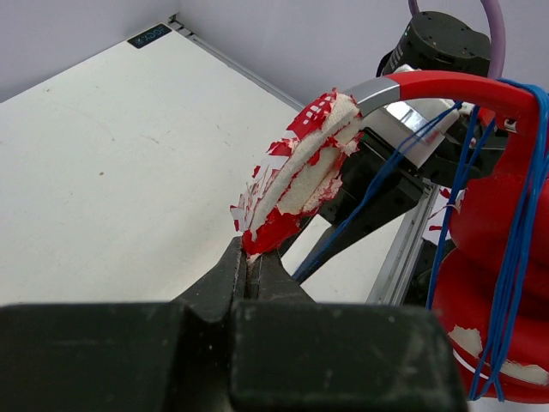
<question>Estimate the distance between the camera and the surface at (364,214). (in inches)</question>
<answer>9.9 inches</answer>
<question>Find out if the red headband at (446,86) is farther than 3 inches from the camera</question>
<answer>yes</answer>
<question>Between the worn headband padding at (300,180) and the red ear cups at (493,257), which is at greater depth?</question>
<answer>the red ear cups</answer>
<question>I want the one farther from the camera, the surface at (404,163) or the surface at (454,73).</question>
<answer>the surface at (404,163)</answer>
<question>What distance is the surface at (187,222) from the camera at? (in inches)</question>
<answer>21.6 inches</answer>
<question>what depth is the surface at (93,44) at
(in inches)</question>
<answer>26.0 inches</answer>
